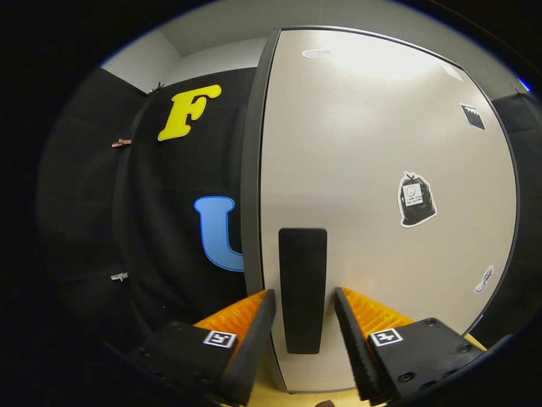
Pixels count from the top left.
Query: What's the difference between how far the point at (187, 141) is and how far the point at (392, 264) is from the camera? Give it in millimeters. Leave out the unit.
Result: 470
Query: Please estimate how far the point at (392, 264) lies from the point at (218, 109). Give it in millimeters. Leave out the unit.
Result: 723
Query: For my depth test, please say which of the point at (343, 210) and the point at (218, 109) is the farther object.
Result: point at (218, 109)
